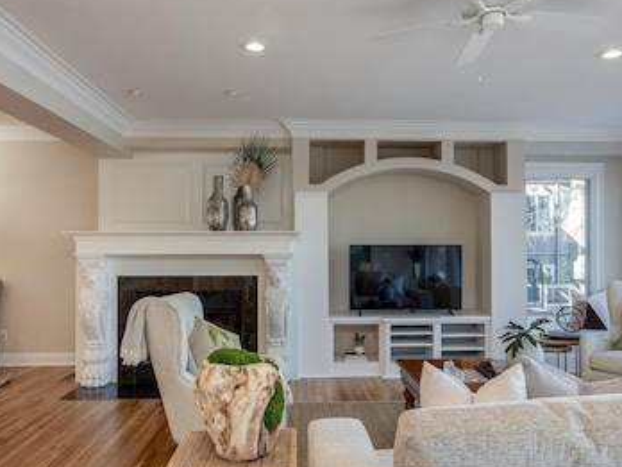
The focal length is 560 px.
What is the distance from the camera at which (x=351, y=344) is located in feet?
19.1

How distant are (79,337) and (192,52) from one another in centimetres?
307

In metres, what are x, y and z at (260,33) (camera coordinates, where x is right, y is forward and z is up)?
(-0.29, 3.33, 1.14)

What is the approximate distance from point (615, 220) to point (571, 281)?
0.81 m

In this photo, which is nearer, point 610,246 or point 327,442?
point 327,442

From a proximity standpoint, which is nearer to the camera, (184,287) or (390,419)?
(390,419)

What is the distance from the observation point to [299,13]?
121 inches

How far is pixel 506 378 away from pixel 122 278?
4.59 meters

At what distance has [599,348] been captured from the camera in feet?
14.4

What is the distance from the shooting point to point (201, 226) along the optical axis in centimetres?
573

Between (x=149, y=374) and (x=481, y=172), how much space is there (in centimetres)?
396

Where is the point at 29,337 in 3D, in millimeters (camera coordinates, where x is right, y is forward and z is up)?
(-2940, 5992, -1099)

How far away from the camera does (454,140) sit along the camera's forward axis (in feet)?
18.3

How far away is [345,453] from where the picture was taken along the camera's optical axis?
5.24 ft

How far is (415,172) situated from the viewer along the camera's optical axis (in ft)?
19.1

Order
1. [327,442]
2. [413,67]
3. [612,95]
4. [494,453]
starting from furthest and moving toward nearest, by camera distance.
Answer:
1. [612,95]
2. [413,67]
3. [327,442]
4. [494,453]

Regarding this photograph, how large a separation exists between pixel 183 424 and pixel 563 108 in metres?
4.13

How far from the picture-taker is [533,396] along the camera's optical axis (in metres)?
1.70

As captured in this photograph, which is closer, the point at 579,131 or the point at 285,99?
the point at 285,99

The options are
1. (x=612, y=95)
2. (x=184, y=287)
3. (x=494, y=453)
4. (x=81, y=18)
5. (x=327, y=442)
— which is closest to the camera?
(x=494, y=453)

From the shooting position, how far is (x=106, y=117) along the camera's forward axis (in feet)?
16.3

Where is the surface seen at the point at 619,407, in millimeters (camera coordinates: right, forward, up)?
(778, 1361, -437)

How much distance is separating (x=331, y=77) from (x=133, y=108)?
1.92 metres
